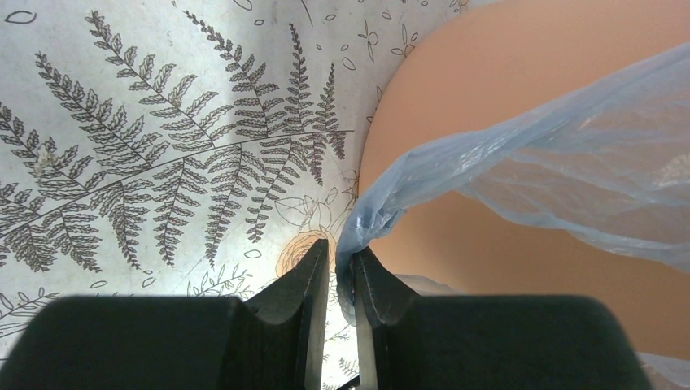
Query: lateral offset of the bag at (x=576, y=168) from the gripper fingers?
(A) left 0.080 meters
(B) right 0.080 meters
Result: B
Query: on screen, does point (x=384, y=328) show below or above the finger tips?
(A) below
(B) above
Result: A
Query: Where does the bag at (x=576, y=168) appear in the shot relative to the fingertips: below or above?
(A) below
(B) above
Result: B
